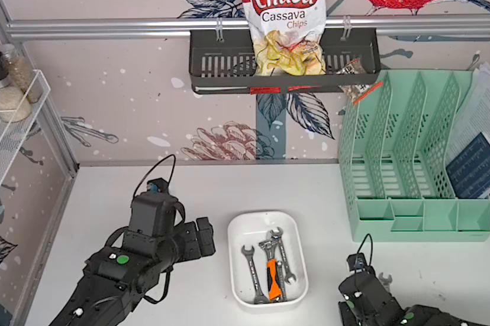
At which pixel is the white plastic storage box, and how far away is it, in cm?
(247, 228), 106.2 cm
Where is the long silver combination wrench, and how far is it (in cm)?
(260, 297), 96.0 cm
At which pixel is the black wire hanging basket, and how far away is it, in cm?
(221, 61), 96.4 cm
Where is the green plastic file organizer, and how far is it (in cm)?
(397, 188), 116.9 cm
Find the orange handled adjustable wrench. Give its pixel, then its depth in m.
(273, 277), 0.979 m
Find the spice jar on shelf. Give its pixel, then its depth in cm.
(11, 104), 84.5 cm
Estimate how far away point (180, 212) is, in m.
0.643
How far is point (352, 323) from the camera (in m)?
0.811
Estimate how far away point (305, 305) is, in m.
0.950
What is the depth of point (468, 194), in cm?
105.4
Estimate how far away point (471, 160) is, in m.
1.064
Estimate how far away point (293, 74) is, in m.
0.883
